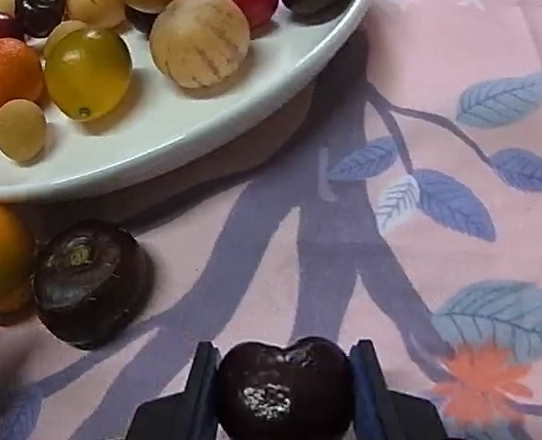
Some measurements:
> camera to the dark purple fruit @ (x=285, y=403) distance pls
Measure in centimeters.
That's 10.7 centimeters.
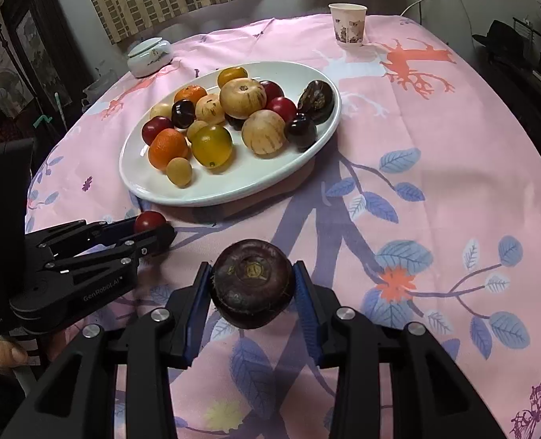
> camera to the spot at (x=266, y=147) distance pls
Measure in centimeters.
That's 21.0 centimeters.
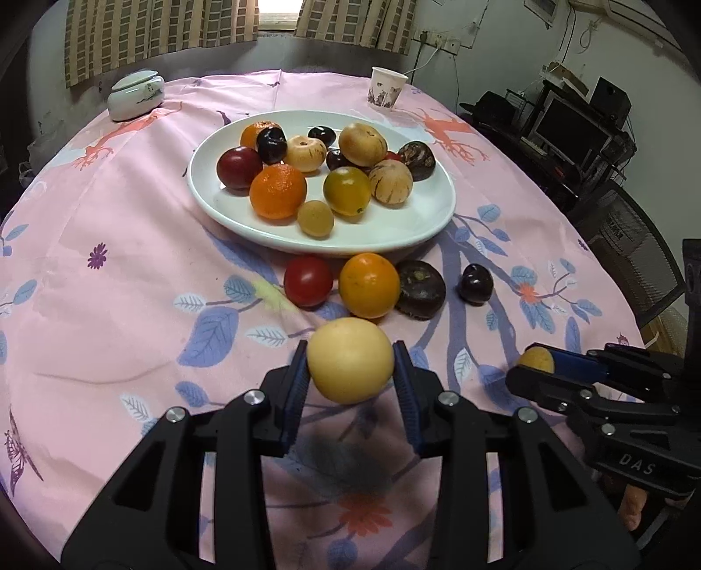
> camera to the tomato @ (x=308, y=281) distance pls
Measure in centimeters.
That's 15.6 centimeters.
